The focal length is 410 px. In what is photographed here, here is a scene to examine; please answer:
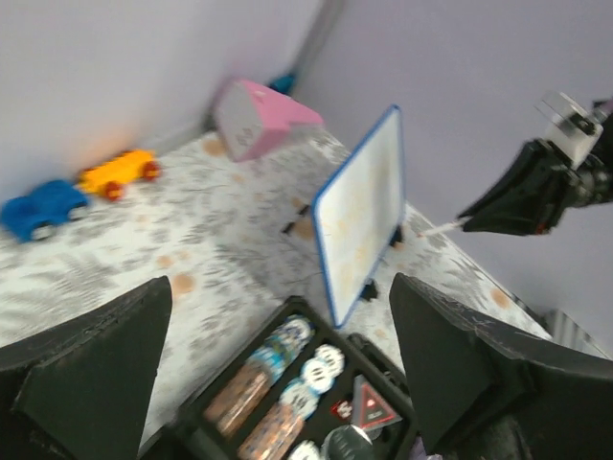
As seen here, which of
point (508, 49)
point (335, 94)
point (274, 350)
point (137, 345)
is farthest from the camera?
point (335, 94)

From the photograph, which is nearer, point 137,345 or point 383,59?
point 137,345

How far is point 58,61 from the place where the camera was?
0.382 m

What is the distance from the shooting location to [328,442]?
0.436 m

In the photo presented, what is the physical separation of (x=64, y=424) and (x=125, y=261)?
468 mm

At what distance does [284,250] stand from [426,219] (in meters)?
0.341

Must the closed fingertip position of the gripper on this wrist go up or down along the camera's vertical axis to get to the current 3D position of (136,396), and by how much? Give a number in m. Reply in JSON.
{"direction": "down", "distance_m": 0.025}

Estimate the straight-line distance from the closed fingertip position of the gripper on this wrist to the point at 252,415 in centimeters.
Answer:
32.2

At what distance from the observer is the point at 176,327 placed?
48.9 cm

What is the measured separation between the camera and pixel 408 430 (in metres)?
0.493

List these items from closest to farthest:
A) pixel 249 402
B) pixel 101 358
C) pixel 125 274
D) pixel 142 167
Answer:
pixel 101 358
pixel 249 402
pixel 125 274
pixel 142 167

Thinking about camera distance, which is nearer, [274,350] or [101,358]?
[101,358]

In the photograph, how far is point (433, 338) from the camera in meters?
0.103

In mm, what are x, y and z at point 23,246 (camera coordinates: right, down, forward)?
(-329, 19, 459)

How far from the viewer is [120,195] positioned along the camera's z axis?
0.541 meters

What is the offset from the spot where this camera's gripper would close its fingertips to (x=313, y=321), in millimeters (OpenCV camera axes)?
(18, 95, 371)

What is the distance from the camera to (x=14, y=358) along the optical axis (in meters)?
0.070

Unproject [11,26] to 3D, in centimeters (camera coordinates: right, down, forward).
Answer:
(-23.9, -16.5, 32.0)

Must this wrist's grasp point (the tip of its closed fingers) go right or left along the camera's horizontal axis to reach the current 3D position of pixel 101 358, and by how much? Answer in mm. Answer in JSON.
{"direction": "left", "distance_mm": 37}

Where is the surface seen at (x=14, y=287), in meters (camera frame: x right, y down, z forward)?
(-0.320, 0.062, 0.432)

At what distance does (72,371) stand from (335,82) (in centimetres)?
85.9

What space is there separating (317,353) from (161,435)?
0.666 ft

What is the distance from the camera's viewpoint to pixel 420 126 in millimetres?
818

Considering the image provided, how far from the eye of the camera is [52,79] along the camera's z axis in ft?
1.283

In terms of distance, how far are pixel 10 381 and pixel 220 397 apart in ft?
1.245

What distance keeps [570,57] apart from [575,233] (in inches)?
12.31

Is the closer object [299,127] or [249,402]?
[249,402]
